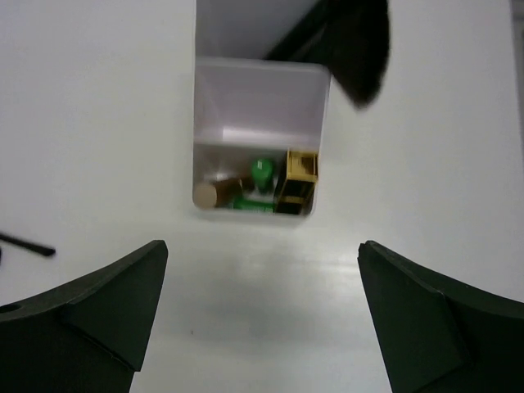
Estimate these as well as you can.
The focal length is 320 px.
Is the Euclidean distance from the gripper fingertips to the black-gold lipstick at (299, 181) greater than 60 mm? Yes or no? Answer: yes
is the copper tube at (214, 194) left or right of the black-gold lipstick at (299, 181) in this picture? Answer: left
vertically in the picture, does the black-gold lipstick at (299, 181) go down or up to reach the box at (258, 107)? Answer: up
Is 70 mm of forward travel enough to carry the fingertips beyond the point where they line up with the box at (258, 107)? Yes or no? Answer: no
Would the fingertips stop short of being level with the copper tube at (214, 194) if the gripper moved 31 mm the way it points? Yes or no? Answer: yes
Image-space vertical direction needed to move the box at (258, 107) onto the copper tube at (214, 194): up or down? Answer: down
